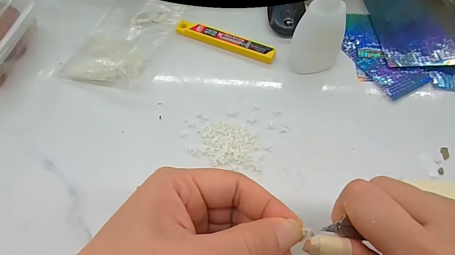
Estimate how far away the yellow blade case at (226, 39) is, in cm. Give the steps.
Edge pixels: (177, 25), (274, 57)
Real size ~ 10.0 cm
Size in the image = sqrt((274 - 177)**2 + (57 - 25)**2) = 102 px
Focal length ~ 310 px
Depth = focal length * real size / size in the image = 310 * 10.0 / 102 = 30.4 cm
